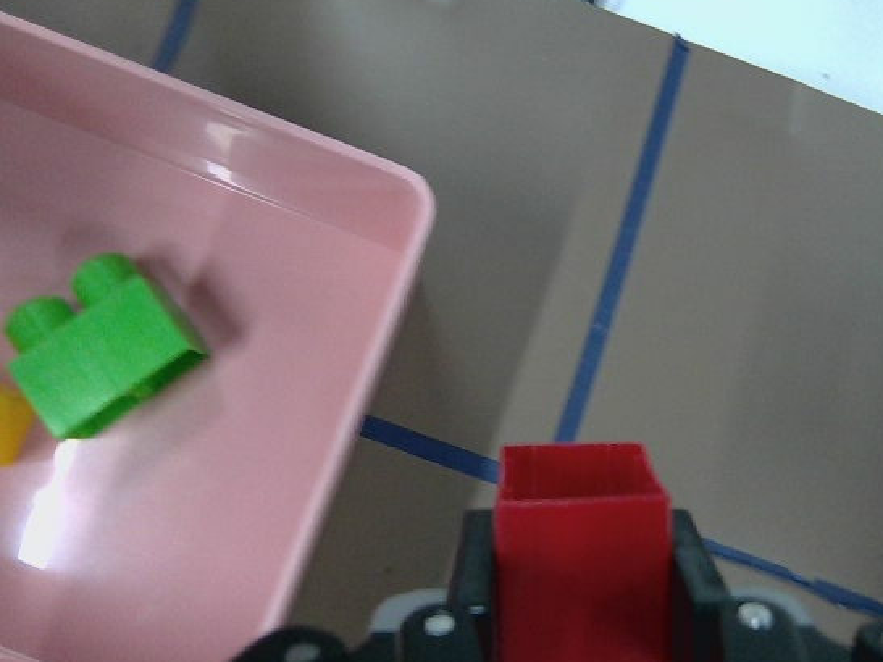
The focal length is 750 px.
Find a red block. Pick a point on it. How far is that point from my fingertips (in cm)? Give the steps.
Where the fingertips would meet: pixel (575, 556), depth ≈ 16.0 cm
Red block: pixel (583, 511), depth ≈ 13.2 cm
Forward = object depth - fingertip depth = 13.2 - 16.0 = -2.8 cm
Right of the fingertips ≈ -0.1 cm
Down from the fingertips ≈ -1.8 cm
Total distance = sqrt(forward^2 + right^2 + down^2) = sqrt((-2.8)^2 + (-0.1)^2 + (-1.8)^2) = 3.3 cm
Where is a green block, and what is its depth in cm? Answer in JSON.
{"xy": [91, 362], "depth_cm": 30.3}
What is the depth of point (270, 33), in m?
0.369
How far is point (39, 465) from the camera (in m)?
0.327
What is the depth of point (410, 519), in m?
0.336
